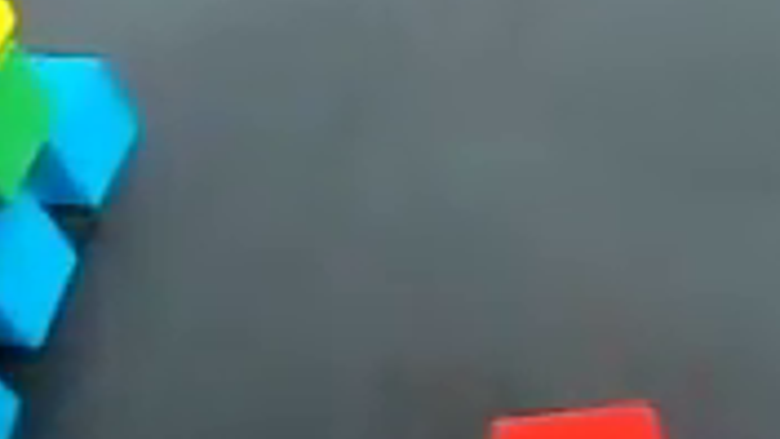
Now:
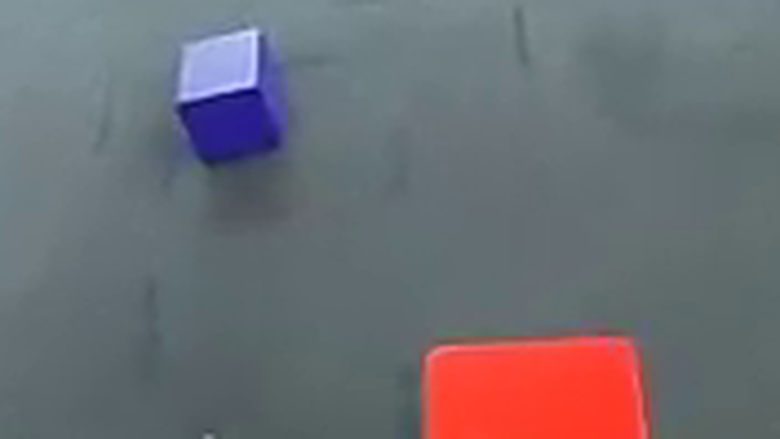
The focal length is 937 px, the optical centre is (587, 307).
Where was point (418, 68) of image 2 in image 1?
out of view
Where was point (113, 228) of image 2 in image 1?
out of view
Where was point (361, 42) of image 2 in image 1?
out of view
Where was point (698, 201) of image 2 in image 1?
out of view
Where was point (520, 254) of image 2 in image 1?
out of view
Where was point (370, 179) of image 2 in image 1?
out of view
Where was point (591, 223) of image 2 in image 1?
out of view
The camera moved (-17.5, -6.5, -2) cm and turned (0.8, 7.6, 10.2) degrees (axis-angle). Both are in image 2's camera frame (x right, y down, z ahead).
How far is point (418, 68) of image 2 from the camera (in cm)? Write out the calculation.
Same point in image 1: out of view, so can't triangulate
Depth ≈ 33.1 cm
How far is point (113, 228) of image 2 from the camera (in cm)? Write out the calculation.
Same point in image 1: out of view, so can't triangulate
Depth ≈ 29.5 cm
